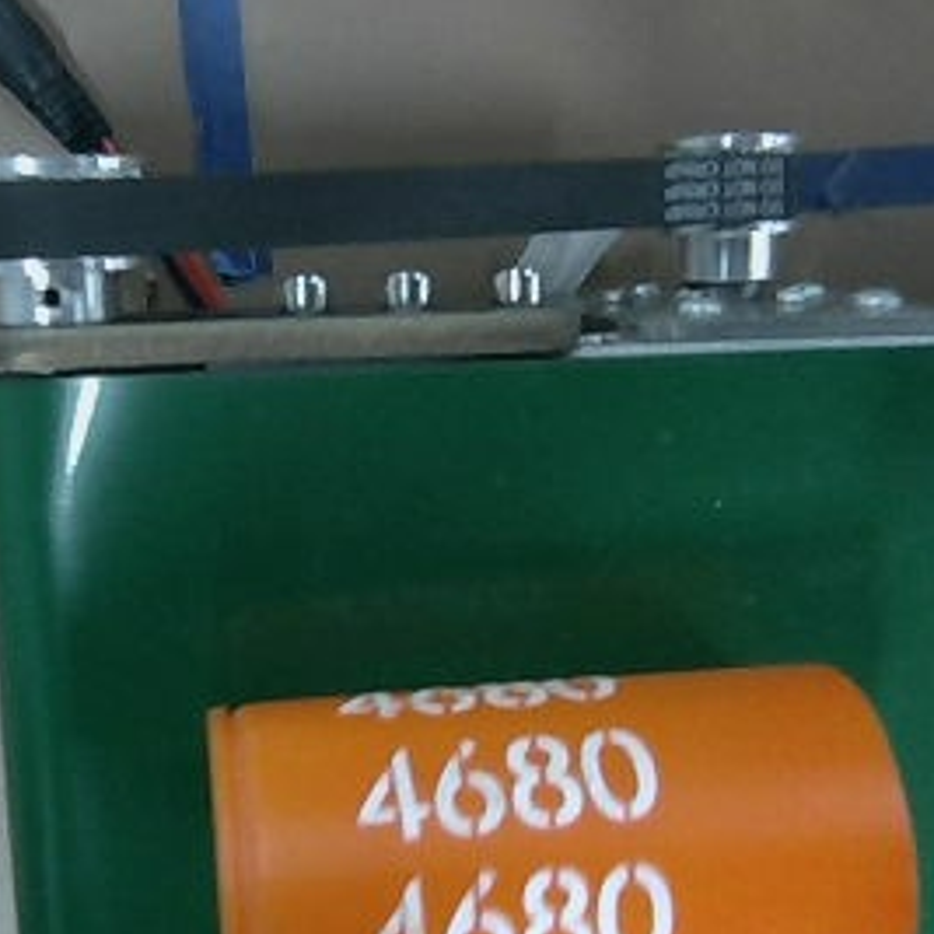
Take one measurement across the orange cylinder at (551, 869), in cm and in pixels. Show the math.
Physical span ≈ 8.2 cm
Edges: (221, 894), (912, 842)
Apparent span = √((912 - 221)² + (894 - 842)²) = 693 px
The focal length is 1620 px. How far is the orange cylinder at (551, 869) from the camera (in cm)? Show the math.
Distance = focal length × physical span / apparent span = 1620 × 8.2 / 693 = 19.2 cm
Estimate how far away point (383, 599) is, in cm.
21.8
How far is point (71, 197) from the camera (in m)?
0.204
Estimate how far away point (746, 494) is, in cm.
21.8
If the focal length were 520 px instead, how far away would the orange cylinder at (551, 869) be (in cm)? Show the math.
Distance = focal length × physical span / apparent span = 520 × 8.2 / 693 = 6.2 cm
